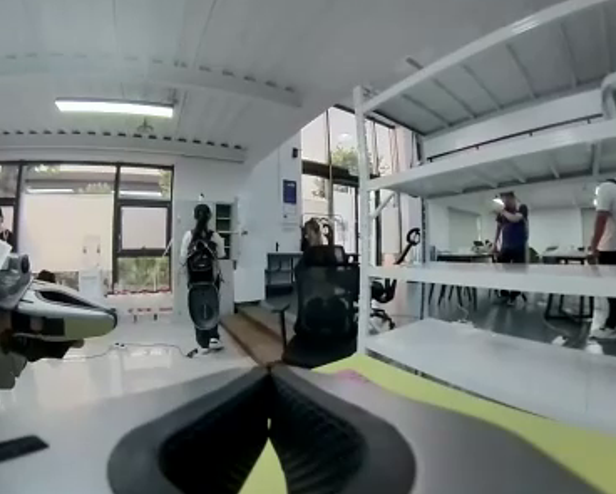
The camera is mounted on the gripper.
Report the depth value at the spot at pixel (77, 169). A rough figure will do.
About 293 centimeters.

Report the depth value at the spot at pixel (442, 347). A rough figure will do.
About 112 centimeters.

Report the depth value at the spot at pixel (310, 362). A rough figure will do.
About 144 centimeters.

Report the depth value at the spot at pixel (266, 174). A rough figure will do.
About 441 centimeters.

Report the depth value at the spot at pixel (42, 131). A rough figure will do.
About 229 centimeters.

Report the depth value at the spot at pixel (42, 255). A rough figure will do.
About 264 centimeters.

